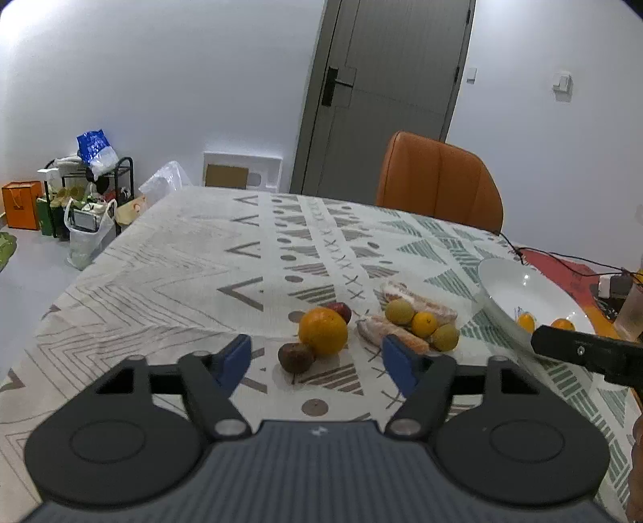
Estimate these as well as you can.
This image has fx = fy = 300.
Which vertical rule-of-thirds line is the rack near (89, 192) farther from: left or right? Right
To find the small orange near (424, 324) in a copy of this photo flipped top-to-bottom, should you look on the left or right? Right
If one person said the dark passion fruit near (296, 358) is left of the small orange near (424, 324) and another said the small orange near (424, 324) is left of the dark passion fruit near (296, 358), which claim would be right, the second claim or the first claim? The first claim
